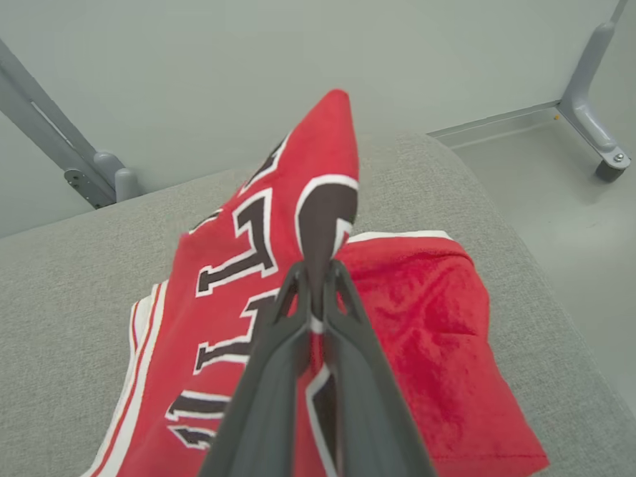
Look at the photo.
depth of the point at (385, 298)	238mm
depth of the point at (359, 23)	485mm
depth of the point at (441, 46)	551mm
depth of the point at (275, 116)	568mm
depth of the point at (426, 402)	201mm
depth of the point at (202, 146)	575mm
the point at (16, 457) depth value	220mm
